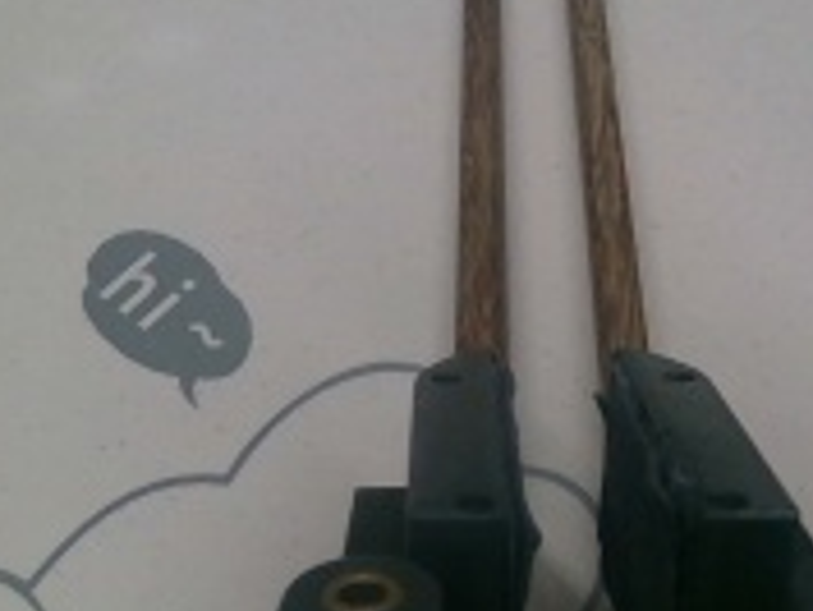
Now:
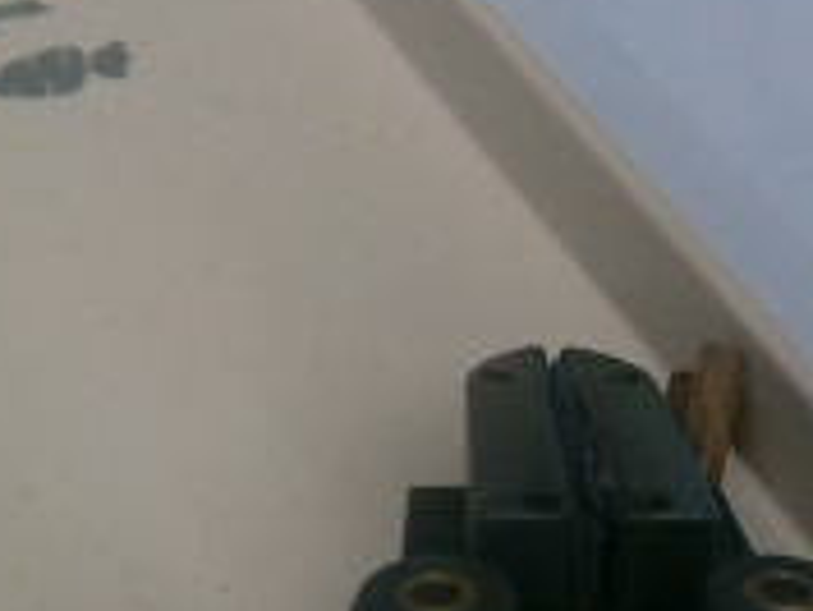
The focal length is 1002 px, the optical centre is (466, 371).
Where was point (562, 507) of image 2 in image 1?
on the gripper
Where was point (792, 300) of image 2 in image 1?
out of view
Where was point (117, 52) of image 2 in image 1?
out of view
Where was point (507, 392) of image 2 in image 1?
on the gripper
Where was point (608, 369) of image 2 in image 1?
on the gripper
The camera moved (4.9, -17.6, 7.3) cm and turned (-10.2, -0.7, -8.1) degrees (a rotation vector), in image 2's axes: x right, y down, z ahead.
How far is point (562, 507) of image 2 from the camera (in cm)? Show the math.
In image 1: it moves with the camera, so can't triangulate
Depth ≈ 7.5 cm
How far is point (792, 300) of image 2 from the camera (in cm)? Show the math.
In image 1: out of view, so can't triangulate
Depth ≈ 12.5 cm
